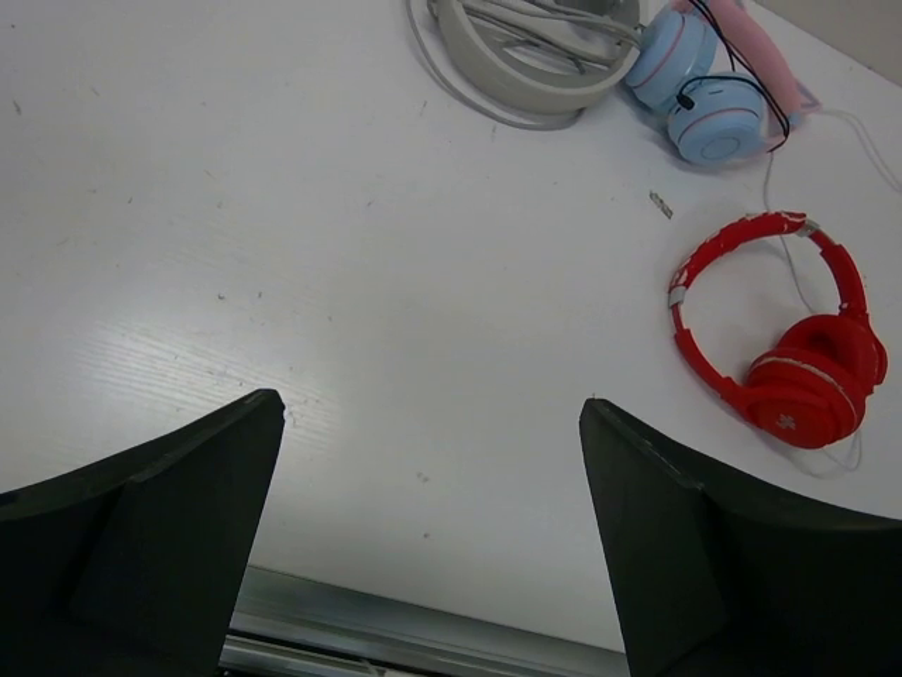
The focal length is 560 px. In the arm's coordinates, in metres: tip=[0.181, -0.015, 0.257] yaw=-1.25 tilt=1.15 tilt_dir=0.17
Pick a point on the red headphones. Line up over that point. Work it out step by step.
Red headphones: at (806, 388)
Going straight down, the gripper lands at: (327, 450)
Gap right in the picture ≈ 0.365 m
Gap up in the picture ≈ 0.052 m
Picture right, in the arm's axes = (cos(yaw), sin(yaw)) = (cos(-1.25), sin(-1.25)) = (0.315, -0.949)
Picture up, in the arm's axes = (-sin(yaw), cos(yaw)) = (0.949, 0.315)
Move = gap right × picture right + gap up × picture up = 0.365 × (0.315, -0.949) + 0.052 × (0.949, 0.315) = (0.164, -0.330) m
Target = tip + move = (0.181, -0.015) + (0.164, -0.330) = (0.345, -0.345) m
Length of the move = √(0.164² + (-0.330)²) = 0.369 m
Lined up already (within 0.02 m)? 0.369 ≥ 0.02, so no
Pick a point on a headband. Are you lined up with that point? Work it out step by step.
Headband: at (750, 229)
Going straight down, the gripper lands at: (327, 450)
Gap right in the picture ≈ 0.349 m
Gap up in the picture ≈ 0.196 m
Picture right, in the arm's axes = (cos(yaw), sin(yaw)) = (cos(-1.25), sin(-1.25)) = (0.315, -0.949)
Picture up, in the arm's axes = (-sin(yaw), cos(yaw)) = (0.949, 0.315)
Move = gap right × picture right + gap up × picture up = 0.349 × (0.315, -0.949) + 0.196 × (0.949, 0.315) = (0.296, -0.269) m
Target = tip + move = (0.181, -0.015) + (0.296, -0.269) = (0.477, -0.284) m
Length of the move = √(0.296² + (-0.269)²) = 0.400 m
Lined up (within 0.02 m)? 0.400 ≥ 0.02, so no
